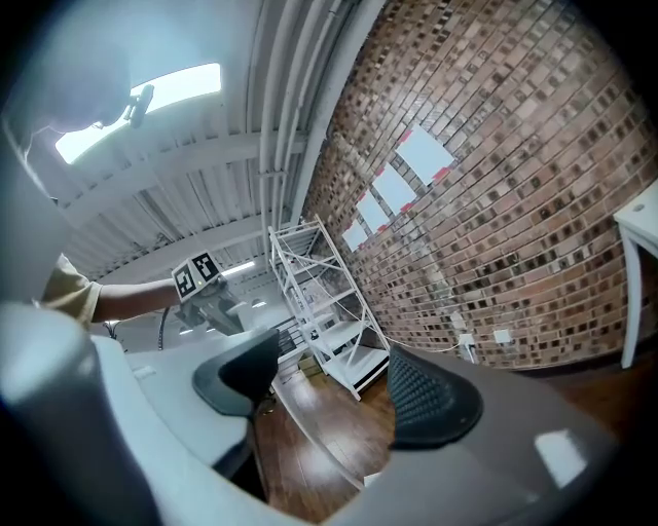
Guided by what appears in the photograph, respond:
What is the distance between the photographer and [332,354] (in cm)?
129.8

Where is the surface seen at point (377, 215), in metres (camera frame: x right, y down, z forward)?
(0.364, -0.326, 1.121)

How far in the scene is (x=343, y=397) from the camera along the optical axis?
4.412 ft

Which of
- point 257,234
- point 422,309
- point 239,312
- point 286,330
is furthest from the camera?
point 286,330

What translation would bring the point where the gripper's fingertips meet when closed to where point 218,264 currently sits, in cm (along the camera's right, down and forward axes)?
(-23.8, -3.9, 19.3)

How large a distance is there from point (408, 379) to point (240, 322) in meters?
0.310

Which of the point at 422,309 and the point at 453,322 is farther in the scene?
the point at 422,309

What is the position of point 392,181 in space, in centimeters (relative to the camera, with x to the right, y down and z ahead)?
(40.7, -50.2, 91.0)

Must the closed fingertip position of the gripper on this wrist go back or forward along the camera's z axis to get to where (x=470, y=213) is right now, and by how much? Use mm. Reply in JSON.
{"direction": "forward", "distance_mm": 488}

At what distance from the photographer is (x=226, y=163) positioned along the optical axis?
5.047 ft

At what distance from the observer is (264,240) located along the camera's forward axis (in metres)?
2.968

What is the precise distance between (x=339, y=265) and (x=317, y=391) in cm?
168.4

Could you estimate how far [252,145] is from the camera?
4.190 ft

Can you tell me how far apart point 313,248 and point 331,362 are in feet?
5.653

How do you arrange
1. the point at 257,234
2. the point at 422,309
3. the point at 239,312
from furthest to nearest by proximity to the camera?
the point at 257,234
the point at 422,309
the point at 239,312

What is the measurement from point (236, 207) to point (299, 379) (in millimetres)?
3095

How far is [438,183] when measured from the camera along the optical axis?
67.8 cm

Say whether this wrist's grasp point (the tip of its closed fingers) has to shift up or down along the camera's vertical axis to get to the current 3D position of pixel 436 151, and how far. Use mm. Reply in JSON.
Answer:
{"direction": "up", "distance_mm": 605}

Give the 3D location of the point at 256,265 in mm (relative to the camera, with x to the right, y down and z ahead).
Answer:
(-2286, 226, 4583)

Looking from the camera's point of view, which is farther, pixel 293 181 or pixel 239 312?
pixel 293 181

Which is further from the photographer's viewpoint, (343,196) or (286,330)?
(286,330)

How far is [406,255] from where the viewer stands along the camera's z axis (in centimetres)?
102.4

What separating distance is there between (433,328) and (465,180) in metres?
1.011

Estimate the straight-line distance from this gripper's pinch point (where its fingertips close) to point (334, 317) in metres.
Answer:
2.683

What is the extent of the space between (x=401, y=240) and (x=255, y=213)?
2625mm

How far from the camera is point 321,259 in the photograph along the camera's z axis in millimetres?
2278

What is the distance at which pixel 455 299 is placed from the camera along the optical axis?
79.0 cm
